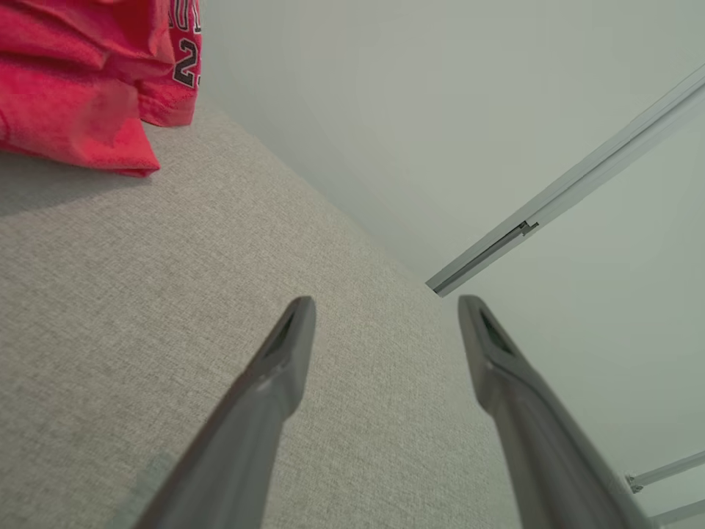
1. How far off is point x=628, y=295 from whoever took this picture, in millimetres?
725 mm.
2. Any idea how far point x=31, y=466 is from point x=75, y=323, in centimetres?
5.8 cm.
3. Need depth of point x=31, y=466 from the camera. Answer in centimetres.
12.7 cm.
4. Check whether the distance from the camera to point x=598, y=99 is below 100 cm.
Yes.
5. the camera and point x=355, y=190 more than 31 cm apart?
Yes.
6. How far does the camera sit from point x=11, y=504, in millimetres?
118 mm.
